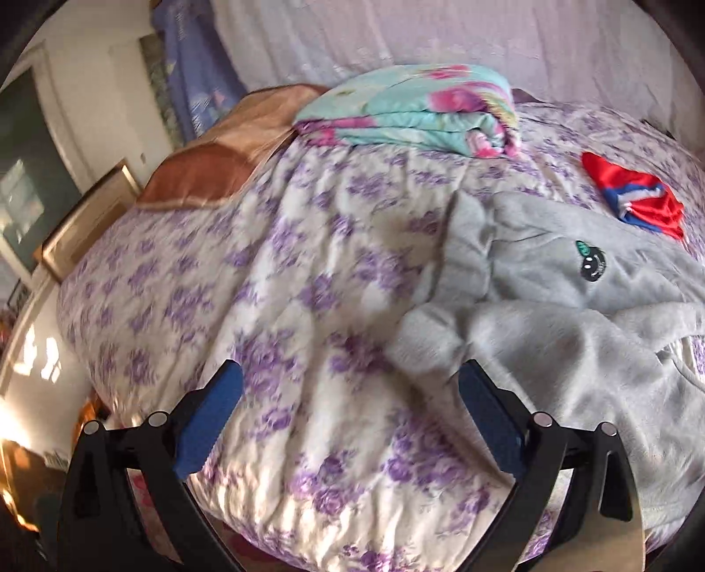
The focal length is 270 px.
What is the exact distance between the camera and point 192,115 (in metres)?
0.92

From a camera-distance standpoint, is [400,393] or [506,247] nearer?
[400,393]

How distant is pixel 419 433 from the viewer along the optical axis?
0.16 m

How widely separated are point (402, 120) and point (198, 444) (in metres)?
0.51

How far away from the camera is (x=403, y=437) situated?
15.8cm

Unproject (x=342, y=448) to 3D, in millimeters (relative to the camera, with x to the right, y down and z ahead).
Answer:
(-5, 106, 160)

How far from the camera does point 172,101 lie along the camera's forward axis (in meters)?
0.90

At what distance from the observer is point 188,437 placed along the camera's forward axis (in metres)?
0.06

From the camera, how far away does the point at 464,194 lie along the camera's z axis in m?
0.24

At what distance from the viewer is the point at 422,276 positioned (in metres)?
0.25

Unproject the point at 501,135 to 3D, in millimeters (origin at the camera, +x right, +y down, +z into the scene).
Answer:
(251, -256, 345)

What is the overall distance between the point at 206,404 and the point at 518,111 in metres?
0.85

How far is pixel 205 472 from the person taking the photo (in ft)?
0.51

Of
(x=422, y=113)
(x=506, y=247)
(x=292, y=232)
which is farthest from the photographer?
(x=422, y=113)

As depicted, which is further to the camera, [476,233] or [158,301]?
[158,301]

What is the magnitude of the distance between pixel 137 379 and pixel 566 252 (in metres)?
0.45

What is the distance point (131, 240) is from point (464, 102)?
0.67 meters

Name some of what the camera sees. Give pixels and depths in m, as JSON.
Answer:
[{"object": "purple-flowered bedspread", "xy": [309, 273], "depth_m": 0.272}, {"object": "grey pants", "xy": [551, 317], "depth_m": 0.135}]
